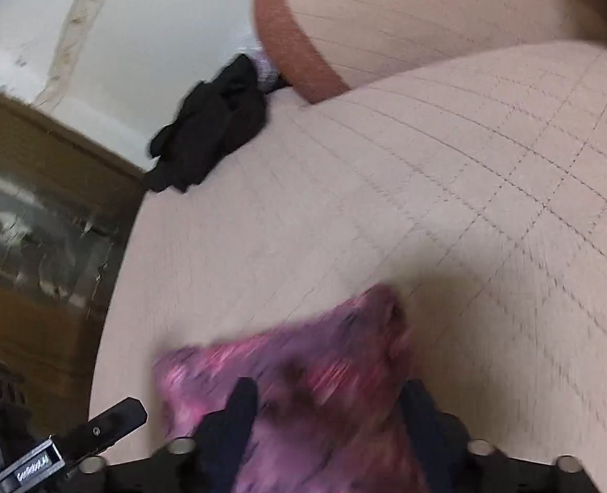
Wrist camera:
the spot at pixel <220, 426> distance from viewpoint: 80mm.
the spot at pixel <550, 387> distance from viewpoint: 109mm.
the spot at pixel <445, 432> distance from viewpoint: 71mm.
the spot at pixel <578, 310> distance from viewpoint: 116mm.
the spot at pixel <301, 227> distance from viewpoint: 292mm.
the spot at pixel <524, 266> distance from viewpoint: 149mm.
